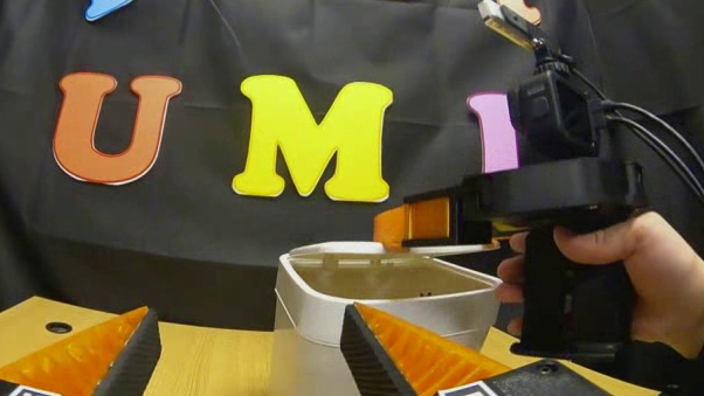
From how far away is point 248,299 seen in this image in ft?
2.461

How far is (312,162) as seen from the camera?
79.3 centimetres

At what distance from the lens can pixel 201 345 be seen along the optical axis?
619 mm

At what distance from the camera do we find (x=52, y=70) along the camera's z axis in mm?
619

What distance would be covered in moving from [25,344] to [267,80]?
2.579 ft

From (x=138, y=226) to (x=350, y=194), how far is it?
0.460 meters

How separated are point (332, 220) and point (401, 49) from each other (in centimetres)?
50.1

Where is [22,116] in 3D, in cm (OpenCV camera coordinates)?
(-73.1, -19.5, 57.8)

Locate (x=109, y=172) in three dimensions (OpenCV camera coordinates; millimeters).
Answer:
(-508, -52, 666)

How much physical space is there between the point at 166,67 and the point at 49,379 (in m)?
0.832

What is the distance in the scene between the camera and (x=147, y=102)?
70.0 cm

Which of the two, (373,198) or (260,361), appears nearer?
(260,361)

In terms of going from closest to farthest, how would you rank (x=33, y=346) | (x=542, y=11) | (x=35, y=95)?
(x=33, y=346), (x=35, y=95), (x=542, y=11)

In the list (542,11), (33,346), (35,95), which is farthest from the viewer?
(542,11)

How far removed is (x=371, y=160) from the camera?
0.830m

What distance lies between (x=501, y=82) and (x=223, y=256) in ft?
2.761

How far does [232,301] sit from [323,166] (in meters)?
0.385

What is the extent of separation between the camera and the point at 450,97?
883mm

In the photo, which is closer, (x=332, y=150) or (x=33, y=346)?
(x=33, y=346)

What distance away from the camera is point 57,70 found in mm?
630

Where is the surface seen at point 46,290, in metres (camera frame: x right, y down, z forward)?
(-0.656, 0.268, 0.606)

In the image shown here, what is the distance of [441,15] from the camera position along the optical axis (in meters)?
0.889

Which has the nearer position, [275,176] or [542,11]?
[275,176]
